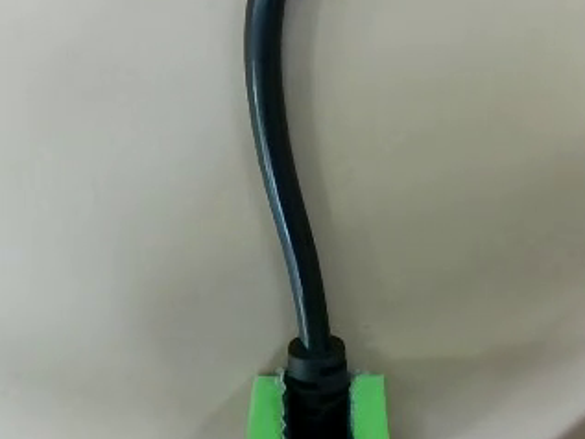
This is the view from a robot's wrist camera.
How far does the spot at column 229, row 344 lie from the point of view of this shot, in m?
~0.15 m
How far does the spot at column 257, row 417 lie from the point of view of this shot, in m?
~0.12 m
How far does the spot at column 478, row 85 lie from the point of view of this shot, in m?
~0.12 m
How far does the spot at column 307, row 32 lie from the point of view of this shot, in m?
~0.12 m
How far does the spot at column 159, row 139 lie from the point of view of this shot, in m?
~0.13 m
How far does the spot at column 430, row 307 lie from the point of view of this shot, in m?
~0.14 m
